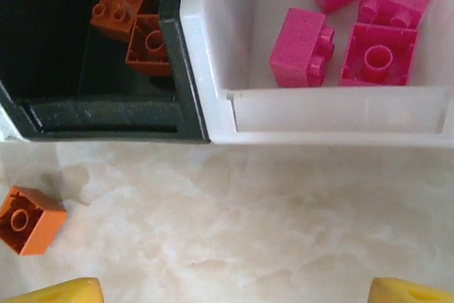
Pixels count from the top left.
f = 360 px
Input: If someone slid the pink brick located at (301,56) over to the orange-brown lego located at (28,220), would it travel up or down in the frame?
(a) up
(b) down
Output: b
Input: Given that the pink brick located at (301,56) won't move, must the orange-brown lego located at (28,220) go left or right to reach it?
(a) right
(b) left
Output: a
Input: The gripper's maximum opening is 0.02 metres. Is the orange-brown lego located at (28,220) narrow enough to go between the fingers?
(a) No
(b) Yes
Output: a
